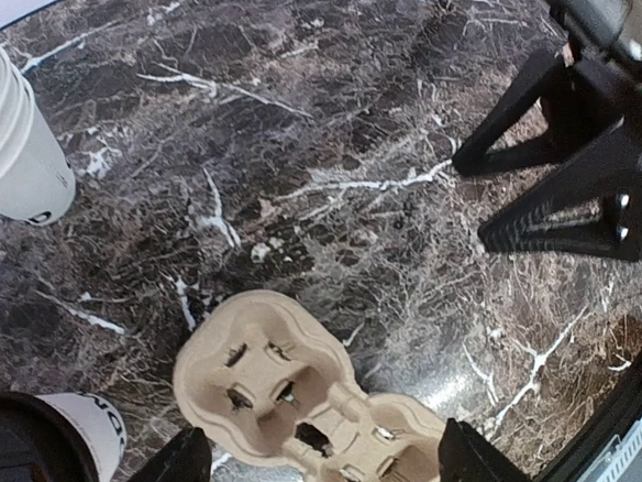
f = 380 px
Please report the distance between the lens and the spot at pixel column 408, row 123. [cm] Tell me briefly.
Somewhere near 35.1 centimetres.
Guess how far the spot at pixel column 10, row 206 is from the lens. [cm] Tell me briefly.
Estimated at 19.2 centimetres.
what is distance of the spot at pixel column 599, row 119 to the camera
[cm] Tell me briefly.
Estimated at 12.9 centimetres.
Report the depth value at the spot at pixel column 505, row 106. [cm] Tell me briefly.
Maybe 16.0 centimetres.
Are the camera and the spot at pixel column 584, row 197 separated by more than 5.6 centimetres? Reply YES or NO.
YES
